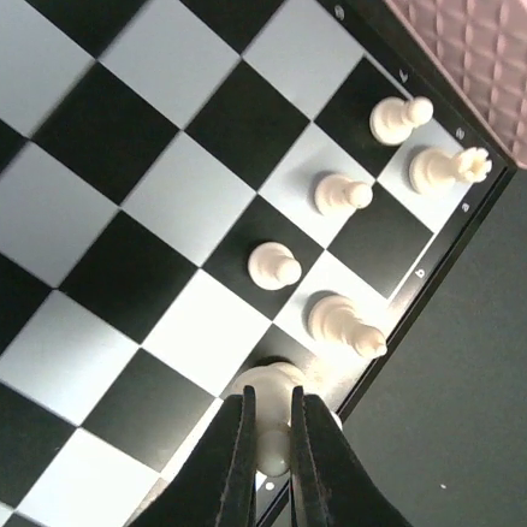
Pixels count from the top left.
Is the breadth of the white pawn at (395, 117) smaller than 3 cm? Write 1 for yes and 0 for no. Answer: 1
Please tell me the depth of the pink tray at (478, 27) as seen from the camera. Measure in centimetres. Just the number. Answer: 15.9
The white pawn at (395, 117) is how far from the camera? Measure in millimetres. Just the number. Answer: 160
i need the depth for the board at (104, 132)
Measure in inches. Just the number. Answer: 5.7
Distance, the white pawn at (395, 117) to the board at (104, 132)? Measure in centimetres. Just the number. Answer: 9.5
